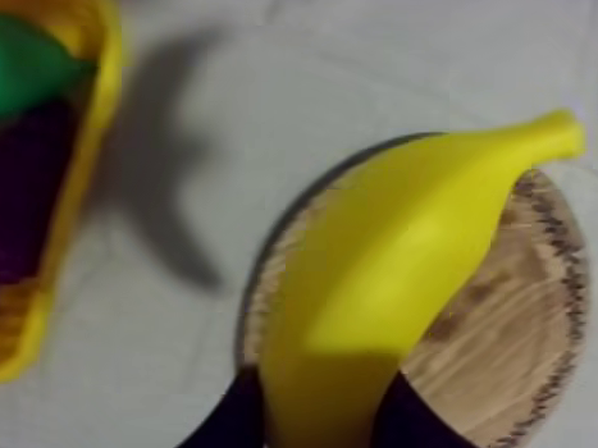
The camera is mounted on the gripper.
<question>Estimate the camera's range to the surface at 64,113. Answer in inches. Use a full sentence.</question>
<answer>The distance between the lens and the surface at 64,113 is 10.5 inches.</answer>
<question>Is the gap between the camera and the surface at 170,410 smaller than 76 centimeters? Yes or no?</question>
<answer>Yes</answer>
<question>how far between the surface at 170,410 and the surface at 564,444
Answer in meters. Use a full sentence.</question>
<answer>The distance separating the surface at 170,410 and the surface at 564,444 is roughly 0.413 meters.</answer>
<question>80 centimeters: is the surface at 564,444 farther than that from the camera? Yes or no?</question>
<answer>No</answer>
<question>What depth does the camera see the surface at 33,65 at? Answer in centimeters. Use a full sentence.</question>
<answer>The distance between the lens and the surface at 33,65 is 24.4 centimeters.</answer>
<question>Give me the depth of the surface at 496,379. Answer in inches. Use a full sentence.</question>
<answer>From where the picture was taken, the surface at 496,379 is about 15.5 inches away.</answer>
